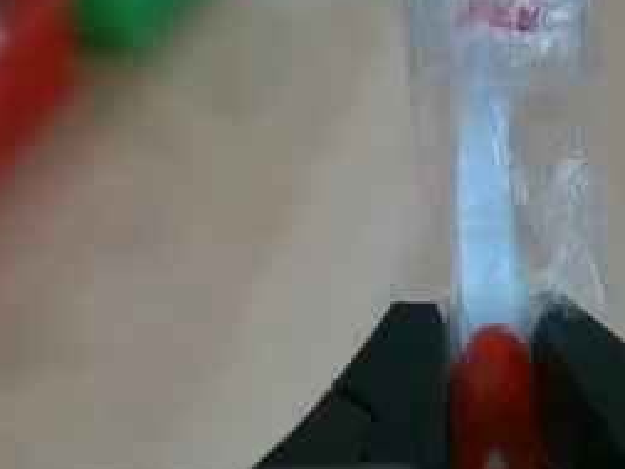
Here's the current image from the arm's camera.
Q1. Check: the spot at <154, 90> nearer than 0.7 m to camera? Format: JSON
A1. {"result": true}

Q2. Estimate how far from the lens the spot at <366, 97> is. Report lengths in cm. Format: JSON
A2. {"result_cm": 34.3}

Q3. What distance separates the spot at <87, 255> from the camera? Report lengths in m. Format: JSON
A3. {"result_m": 0.311}

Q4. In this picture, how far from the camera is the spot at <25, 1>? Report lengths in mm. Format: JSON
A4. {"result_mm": 330}

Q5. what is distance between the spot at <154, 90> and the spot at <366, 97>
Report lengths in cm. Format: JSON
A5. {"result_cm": 9.6}

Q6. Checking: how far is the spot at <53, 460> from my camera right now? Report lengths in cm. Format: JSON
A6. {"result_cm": 26.1}

